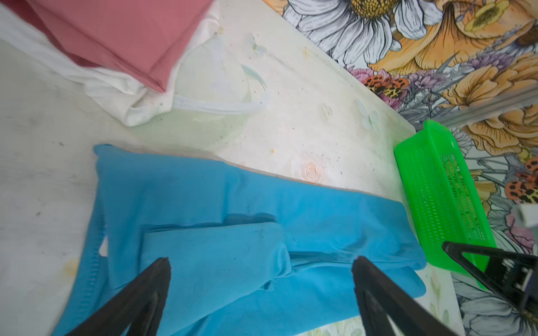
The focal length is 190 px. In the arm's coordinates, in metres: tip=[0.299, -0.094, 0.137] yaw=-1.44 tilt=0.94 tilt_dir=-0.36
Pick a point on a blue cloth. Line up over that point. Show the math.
Blue cloth: pixel (262, 240)
Spot straight below the gripper: (204, 251)
Offset right in the picture: about 0.063 m
Offset up in the picture: about 0.007 m
Picture right, in the arm's axes = (cos(yaw), sin(yaw)) = (cos(-1.44), sin(-1.44)) = (0.130, -0.991)
Picture up, in the arm's axes = (-sin(yaw), cos(yaw)) = (0.991, 0.130)
Move = offset right * picture right + offset up * picture up = 0.063 * (0.130, -0.991) + 0.007 * (0.991, 0.130) = (0.015, -0.062) m
Goal = tip + move = (0.299, -0.094) + (0.015, -0.062) = (0.314, -0.156) m
Distance to move = sqrt(0.015^2 + (-0.062)^2) = 0.064 m
Lined up to begin with (within 0.02 m)? 0.064 >= 0.02, so no
